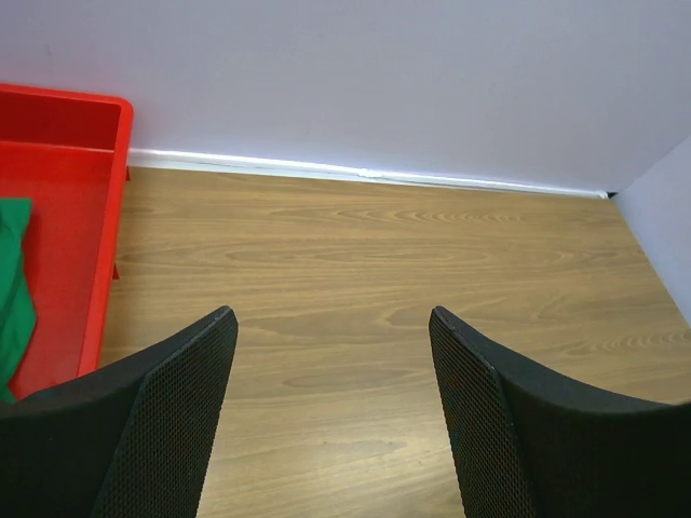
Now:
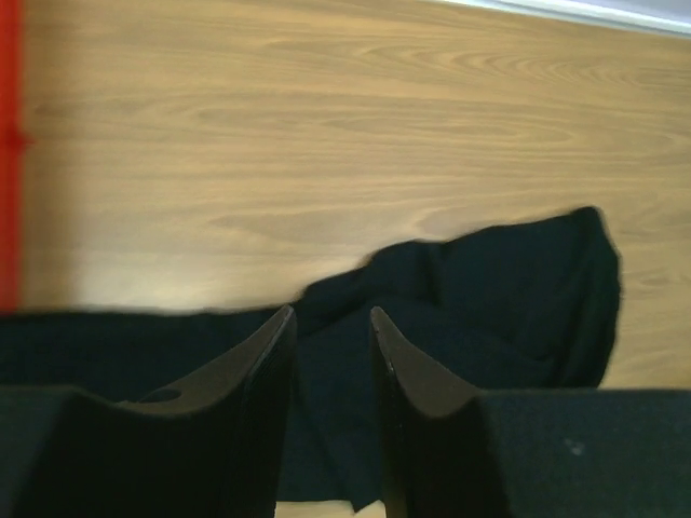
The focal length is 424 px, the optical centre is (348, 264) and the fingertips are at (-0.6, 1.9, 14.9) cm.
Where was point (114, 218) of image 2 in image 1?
[170, 323]
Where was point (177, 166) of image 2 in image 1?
[213, 288]
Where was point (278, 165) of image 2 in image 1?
[283, 284]
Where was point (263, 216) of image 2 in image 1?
[275, 318]
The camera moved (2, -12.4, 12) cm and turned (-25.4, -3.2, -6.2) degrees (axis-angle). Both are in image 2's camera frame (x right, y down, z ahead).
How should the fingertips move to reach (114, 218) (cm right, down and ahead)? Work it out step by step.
Match in image 1: (170, 323)
Lens distortion: small
With the camera's turn undone = (170, 323) rotated by (25.4, 3.2, 6.2) degrees = (195, 112)
Shift in y = 112 - 218 = -106 px
Pixels from centre = 112 - 264 = -152 px
Depth = (focal length * move down - pixels from centre * move ahead) / shift = (424 * (-12.4) - (-152) * 12) / (-106) = (-5257.6 - (-1824)) / (-106) = -3433.6 / (-106) = 32.4 cm
Right of the camera ≈ -18.0 cm
Down from the camera ≈ -3.5 cm
From the fingertips = (right, down, depth) - fingertips = (-18.0, -3.5, 32.4) - (-0.6, 1.9, 14.9) = (-17.4, -5.4, 17.5) cm
Would the fingertips close on that exact spot? no
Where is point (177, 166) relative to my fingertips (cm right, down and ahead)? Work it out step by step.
Match in image 1: (213, 288)
Lens distortion: small
With the camera's turn undone = (213, 288) rotated by (25.4, 3.2, 6.2) degrees = (238, 78)
Shift in y = 78 - 166 = -88 px
Pixels from centre = 78 - 264 = -186 px
Depth = (focal length * move down - pixels from centre * move ahead) / shift = (424 * (-12.4) - (-186) * 12) / (-88) = (-5257.6 - (-2232)) / (-88) = -3025.6 / (-88) = 34.4 cm
Right of the camera = (x - centre x) * depth / focal length = (177 - 348) * 34.4 / 424 = -13.9 cm
Down from the camera = (y - centre y) * depth / focal length = (166 - 264) * 34.4 / 424 = -8.0 cm
From the fingertips = (right, down, depth) - fingertips = (-13.9, -8.0, 34.4) - (-0.6, 1.9, 14.9) = (-13.3, -9.9, 19.5) cm
Would the fingertips close on that exact spot? no
